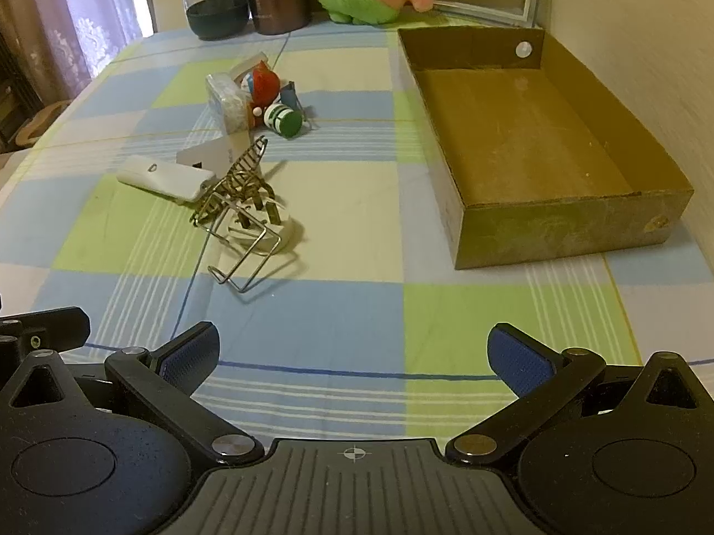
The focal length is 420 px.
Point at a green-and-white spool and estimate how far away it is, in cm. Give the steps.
Location: (279, 118)
Edges: (265, 111), (300, 128)
Apparent size = sqrt((300 - 265)^2 + (128 - 111)^2) = 39 px
True size ≈ 4.3 cm
Distance from the camera = focal length * true size / apparent size = 420 * 4.3 / 39 = 46.3 cm
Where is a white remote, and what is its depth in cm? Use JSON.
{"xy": [172, 180], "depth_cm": 38.4}
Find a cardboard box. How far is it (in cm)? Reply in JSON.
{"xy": [543, 167], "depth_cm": 37.8}
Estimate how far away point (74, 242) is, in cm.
35.8
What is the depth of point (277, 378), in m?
0.259
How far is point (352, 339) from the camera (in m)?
0.275
